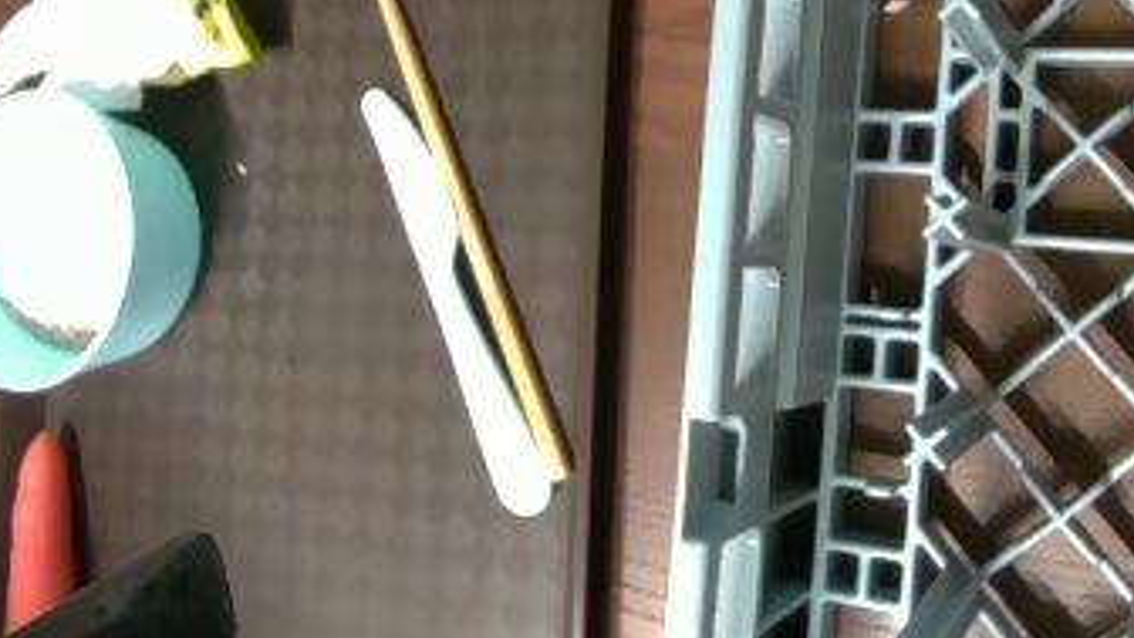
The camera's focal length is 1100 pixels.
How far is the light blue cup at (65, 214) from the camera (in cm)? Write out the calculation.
Real span ≈ 11.9 cm
Edges: (65, 96), (65, 379)
Span in the image = 379 - 96 = 283 px
Depth = focal length × real span / span in the image = 1100 × 11.9 / 283 = 46.3 cm
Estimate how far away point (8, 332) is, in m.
0.464
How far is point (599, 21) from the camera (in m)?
0.392
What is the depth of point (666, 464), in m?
0.377
